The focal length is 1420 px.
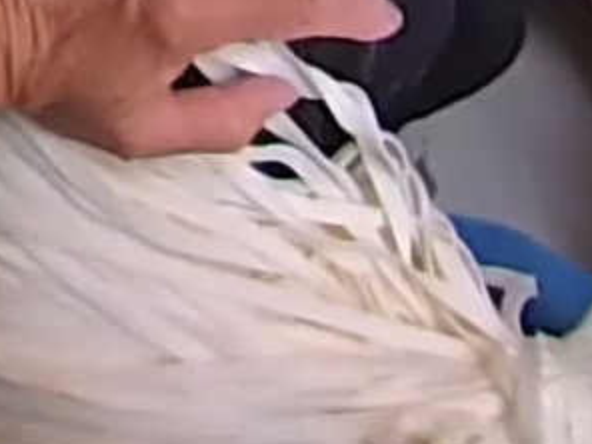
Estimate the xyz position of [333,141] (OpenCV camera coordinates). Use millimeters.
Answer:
(12, -27, 485)

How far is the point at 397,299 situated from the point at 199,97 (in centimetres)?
12.1

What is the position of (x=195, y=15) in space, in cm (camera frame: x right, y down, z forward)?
(-3.0, -6.1, 41.7)

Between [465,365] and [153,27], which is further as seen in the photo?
[465,365]

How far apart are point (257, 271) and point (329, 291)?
0.03m

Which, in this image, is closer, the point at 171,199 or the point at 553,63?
the point at 171,199

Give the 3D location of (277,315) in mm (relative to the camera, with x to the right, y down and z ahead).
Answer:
(-7, 32, 490)

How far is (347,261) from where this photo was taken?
506 mm

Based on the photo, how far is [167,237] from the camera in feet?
1.53

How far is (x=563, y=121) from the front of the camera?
36.95 inches

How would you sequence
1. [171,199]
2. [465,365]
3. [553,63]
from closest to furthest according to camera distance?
[171,199] < [465,365] < [553,63]

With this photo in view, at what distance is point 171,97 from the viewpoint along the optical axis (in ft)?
1.43

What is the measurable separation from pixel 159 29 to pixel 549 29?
0.55 metres

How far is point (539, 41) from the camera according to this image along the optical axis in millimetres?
932

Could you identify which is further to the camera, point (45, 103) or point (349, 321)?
point (349, 321)

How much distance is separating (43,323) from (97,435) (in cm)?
4.5

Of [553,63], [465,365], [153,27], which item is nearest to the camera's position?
[153,27]

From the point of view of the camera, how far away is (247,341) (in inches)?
19.11

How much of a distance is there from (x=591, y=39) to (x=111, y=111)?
54.4 centimetres

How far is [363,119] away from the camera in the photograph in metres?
0.49

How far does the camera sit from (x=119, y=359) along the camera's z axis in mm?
476

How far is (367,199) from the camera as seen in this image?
0.50 metres

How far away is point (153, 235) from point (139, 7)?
86 mm
